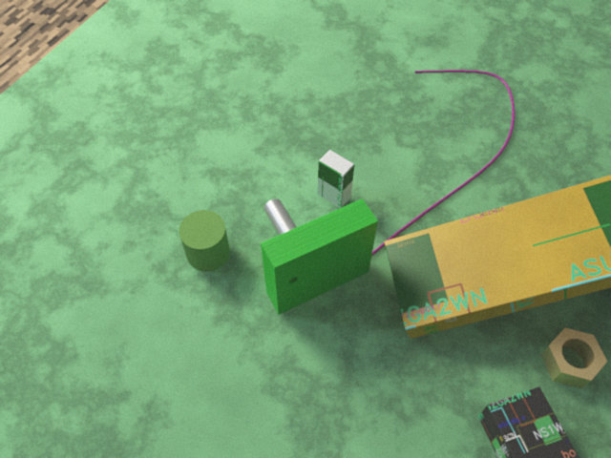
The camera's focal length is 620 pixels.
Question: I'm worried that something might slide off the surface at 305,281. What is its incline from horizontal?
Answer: Roughly 90°.

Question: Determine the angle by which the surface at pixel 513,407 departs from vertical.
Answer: Roughly 90°.

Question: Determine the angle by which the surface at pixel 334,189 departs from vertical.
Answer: Roughly 0°.

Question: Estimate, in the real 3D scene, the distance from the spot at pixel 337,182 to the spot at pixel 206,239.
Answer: Roughly 0.126 meters.

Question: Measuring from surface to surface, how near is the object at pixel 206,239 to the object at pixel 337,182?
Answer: Roughly 0.098 meters.

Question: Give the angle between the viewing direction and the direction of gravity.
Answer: Roughly 33°.

